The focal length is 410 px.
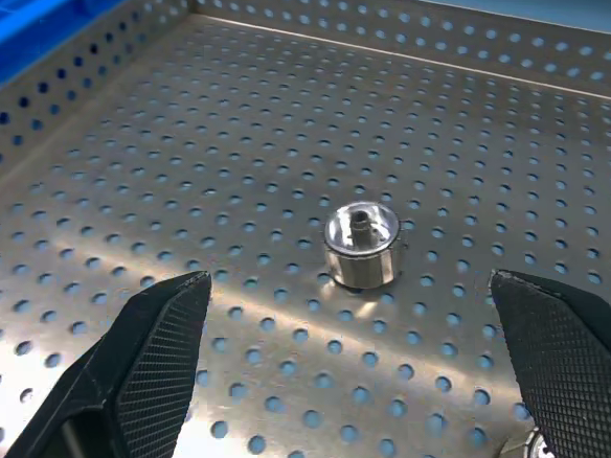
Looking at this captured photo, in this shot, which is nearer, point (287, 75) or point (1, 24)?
point (1, 24)

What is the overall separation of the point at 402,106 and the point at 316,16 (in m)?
0.114

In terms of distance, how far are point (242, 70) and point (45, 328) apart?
22.9 centimetres

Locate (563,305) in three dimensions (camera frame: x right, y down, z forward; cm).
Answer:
(4.7, 1.4, 7.6)

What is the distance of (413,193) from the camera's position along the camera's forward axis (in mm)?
246

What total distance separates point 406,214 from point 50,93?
0.778 feet

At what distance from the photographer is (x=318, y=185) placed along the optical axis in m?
0.248

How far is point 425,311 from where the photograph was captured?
0.652 ft

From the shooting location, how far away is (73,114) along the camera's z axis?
28.3cm

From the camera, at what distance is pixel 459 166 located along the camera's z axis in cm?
26.1

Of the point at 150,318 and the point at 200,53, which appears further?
the point at 200,53

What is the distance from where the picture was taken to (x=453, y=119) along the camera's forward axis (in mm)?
291

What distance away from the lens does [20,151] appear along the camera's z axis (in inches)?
9.90

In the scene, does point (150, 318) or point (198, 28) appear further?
point (198, 28)

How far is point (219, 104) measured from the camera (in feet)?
0.972

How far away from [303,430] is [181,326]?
104 millimetres

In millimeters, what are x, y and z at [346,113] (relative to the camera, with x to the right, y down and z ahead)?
(29, -81, 293)

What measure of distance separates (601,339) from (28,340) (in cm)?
21.2

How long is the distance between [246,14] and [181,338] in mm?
347

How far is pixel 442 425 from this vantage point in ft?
0.543

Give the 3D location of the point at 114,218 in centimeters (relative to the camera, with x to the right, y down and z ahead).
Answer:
(-10.7, -0.6, 23.0)

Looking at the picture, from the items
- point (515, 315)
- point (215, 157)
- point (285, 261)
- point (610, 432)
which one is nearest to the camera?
point (610, 432)

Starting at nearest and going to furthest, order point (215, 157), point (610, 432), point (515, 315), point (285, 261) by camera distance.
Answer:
point (610, 432)
point (515, 315)
point (285, 261)
point (215, 157)
